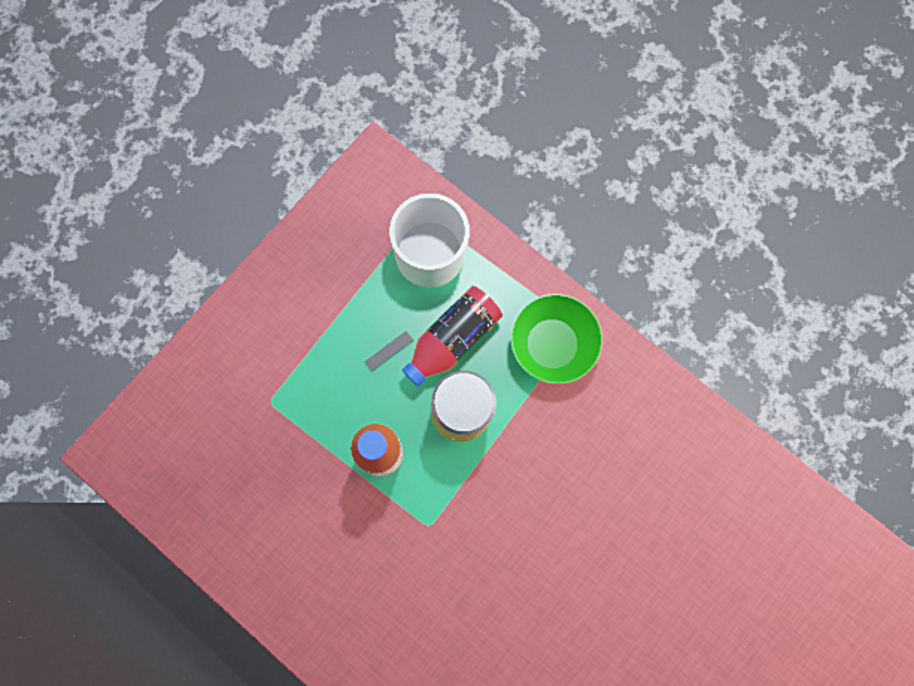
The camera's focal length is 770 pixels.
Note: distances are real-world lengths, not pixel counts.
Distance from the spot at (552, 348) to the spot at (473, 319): 117mm
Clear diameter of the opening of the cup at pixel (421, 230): 86mm
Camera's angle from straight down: 12°
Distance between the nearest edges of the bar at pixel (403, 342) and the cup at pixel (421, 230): 63mm
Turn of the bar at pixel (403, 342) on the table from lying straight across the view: 38°
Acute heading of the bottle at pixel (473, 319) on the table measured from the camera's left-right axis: 46°
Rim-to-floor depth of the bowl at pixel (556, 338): 34mm
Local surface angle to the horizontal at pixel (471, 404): 0°
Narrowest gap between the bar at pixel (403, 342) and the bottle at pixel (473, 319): 15mm
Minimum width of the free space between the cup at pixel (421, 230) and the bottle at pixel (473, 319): 27mm
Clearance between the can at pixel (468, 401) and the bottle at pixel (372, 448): 48mm
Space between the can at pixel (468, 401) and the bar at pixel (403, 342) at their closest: 75mm
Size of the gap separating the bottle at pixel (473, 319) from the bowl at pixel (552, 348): 17mm
